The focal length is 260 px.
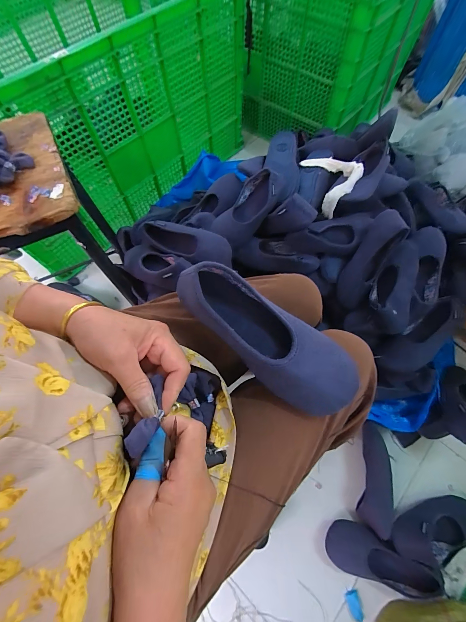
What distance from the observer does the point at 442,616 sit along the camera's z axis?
1.840 feet

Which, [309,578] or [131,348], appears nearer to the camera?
[131,348]

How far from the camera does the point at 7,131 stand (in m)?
0.511

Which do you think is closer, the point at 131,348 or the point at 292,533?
the point at 131,348

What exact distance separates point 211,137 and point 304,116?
396 millimetres

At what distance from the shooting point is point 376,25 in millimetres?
761

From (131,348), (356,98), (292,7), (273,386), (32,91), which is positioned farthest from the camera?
(356,98)

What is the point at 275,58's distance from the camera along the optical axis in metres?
1.015

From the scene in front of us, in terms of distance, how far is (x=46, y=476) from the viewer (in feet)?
0.455

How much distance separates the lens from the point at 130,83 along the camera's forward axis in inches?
29.76

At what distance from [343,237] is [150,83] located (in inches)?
28.93

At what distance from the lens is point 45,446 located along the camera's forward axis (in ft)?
0.489

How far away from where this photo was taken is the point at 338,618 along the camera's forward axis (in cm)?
60.1

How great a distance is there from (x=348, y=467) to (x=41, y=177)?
955 mm

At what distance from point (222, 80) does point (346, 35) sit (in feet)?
1.386

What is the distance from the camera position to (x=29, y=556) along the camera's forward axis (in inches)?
4.88

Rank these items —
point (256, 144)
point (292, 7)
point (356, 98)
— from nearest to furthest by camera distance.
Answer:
1. point (292, 7)
2. point (356, 98)
3. point (256, 144)

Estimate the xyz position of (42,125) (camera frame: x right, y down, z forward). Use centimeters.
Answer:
(-37.7, -36.7, 52.4)

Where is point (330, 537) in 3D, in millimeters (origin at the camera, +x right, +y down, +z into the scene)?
(236, 550, 643)

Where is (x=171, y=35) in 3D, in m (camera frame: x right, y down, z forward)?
(-0.172, -0.769, 0.739)

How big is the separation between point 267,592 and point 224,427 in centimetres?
61.8

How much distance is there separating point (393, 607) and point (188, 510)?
773 mm
